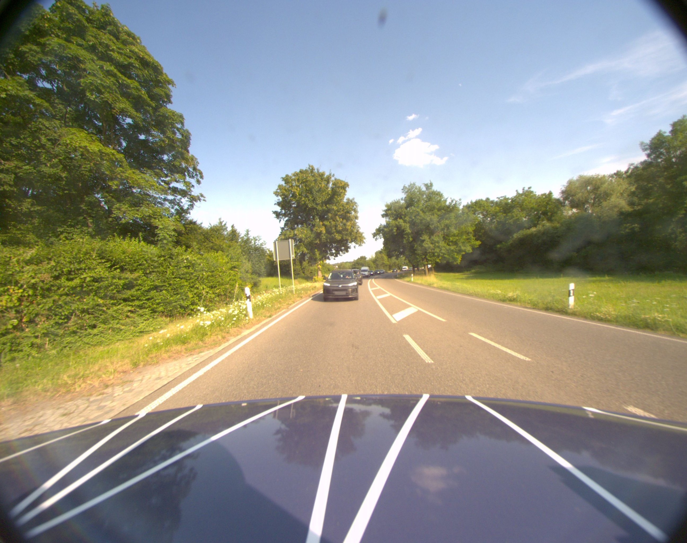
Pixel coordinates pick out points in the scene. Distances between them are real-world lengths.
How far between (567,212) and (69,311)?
62365 millimetres

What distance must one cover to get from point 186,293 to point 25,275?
13.6 ft

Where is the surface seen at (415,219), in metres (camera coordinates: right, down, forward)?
(10.17, -7.79, 34.62)

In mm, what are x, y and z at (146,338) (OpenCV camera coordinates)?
(-5427, 1748, 6596)

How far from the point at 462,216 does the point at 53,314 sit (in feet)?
135

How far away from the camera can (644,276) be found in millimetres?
23944

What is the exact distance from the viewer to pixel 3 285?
15.7ft

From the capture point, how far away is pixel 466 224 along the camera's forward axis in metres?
37.9

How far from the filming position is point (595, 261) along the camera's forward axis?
107ft

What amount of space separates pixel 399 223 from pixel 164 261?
31.4m

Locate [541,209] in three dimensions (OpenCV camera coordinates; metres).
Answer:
(42.93, -14.16, 52.71)

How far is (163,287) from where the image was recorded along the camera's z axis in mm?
8298

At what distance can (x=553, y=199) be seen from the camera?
52.3m

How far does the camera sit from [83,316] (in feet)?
18.7

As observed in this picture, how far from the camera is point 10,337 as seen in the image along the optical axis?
4832 millimetres

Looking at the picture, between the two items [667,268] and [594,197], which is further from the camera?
[594,197]

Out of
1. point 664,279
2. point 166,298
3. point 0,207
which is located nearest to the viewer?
point 166,298

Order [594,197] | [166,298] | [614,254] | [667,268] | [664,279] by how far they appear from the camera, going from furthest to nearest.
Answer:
[594,197], [614,254], [667,268], [664,279], [166,298]

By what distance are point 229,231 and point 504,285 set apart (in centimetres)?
2742

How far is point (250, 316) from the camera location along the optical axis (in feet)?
26.1

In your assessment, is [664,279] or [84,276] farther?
[664,279]

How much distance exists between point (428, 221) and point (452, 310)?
26.7 meters

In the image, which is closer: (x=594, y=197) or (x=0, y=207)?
(x=0, y=207)
